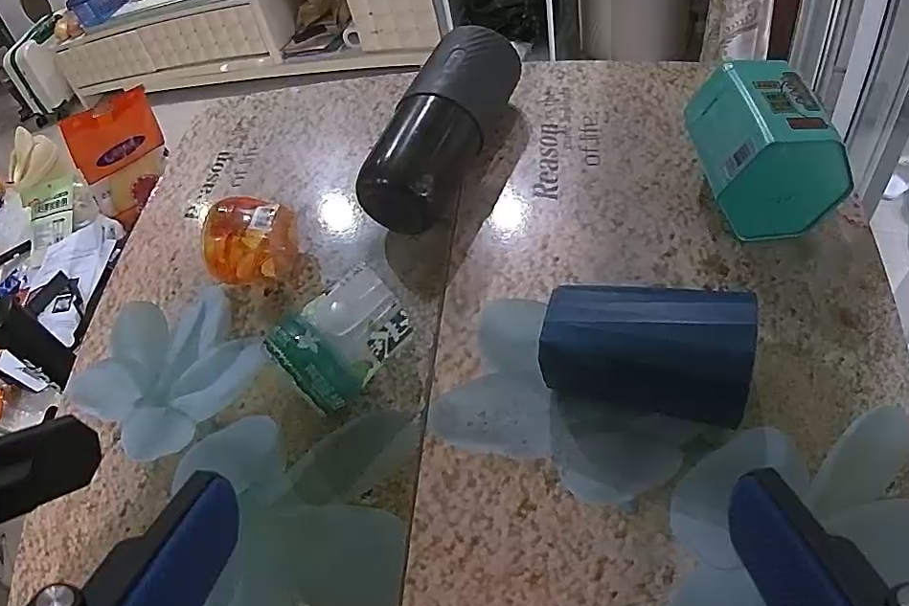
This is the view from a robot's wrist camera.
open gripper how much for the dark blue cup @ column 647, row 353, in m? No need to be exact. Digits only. 0.07
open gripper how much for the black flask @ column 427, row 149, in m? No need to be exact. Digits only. 0.07
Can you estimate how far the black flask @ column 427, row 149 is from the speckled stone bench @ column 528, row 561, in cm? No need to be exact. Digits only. 28
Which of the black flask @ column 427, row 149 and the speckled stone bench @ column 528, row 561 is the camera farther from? black flask
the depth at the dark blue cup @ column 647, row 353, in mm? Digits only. 299
